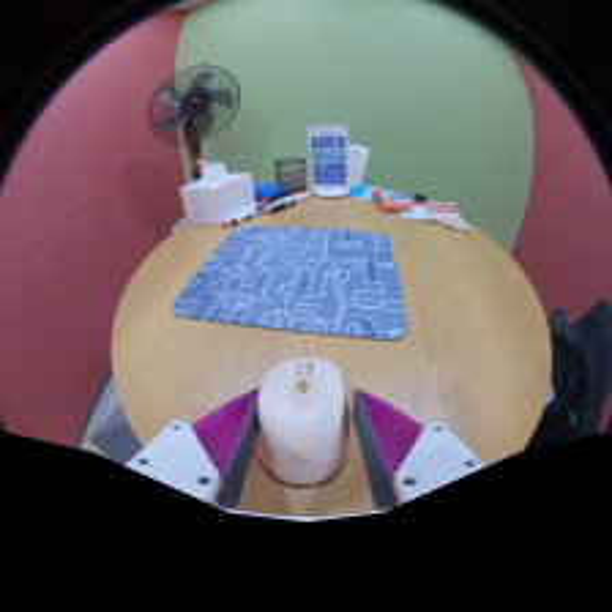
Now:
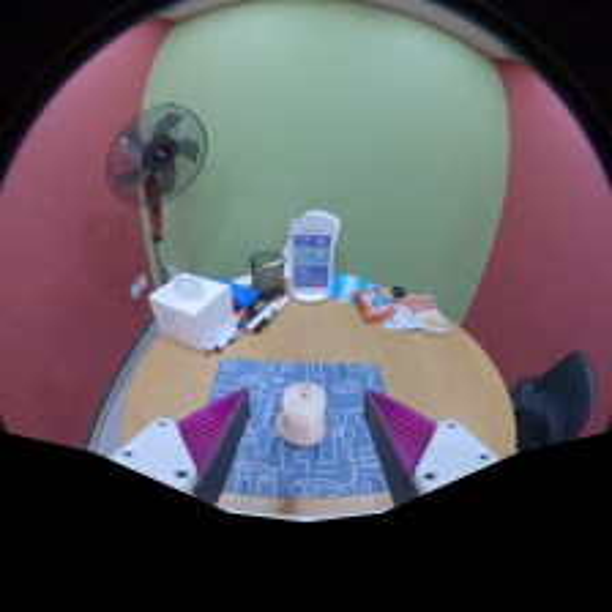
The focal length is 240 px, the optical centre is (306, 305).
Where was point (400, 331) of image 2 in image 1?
[416, 220]
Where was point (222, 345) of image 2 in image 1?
[239, 219]
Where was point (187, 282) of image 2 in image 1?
[213, 170]
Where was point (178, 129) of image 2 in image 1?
[212, 82]
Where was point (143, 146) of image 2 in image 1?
[180, 97]
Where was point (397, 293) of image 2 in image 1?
[418, 198]
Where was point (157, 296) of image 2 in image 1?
[187, 187]
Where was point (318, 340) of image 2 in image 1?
[330, 217]
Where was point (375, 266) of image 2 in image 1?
hidden
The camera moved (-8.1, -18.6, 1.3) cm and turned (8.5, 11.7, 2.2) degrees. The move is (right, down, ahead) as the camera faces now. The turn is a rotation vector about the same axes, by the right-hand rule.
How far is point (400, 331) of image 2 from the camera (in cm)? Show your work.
In image 1: (416, 220)
Lens distortion: too large to triangulate
Depth ≈ 53.7 cm
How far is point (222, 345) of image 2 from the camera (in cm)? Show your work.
In image 1: (239, 219)
Lens distortion: too large to triangulate
Depth ≈ 44.5 cm
